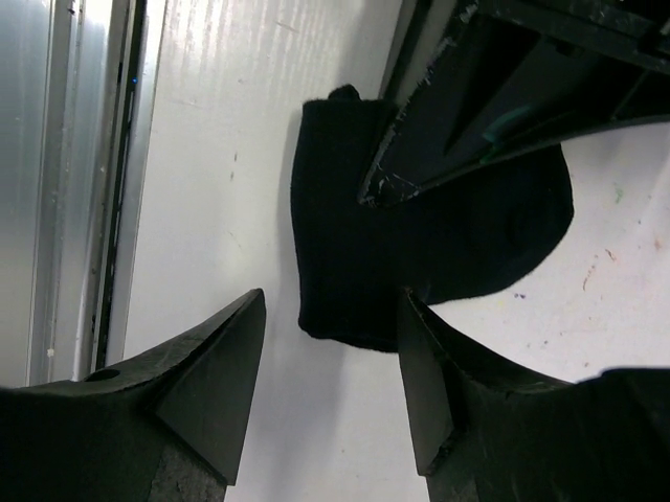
> depth check: pixel (x=425, y=341) vs pixel (x=573, y=237), which is farther
A. pixel (x=573, y=237)
B. pixel (x=425, y=341)
A
> How far does the camera sit from pixel (x=364, y=288)?
A. 171 millimeters
B. 82 millimeters
C. 359 millimeters
D. 39 millimeters
A
> Could you tell me how far apart pixel (x=545, y=295) and pixel (x=364, y=288) really are?
A. 26 millimeters
B. 51 millimeters
C. 13 millimeters
D. 101 millimeters
D
> Camera-wise, pixel (x=403, y=113) or pixel (x=276, y=251), which is closer?
A. pixel (x=276, y=251)
B. pixel (x=403, y=113)
B
> Does the camera see pixel (x=545, y=295) at a greater distance than pixel (x=109, y=227)?
A. Yes
B. No
A
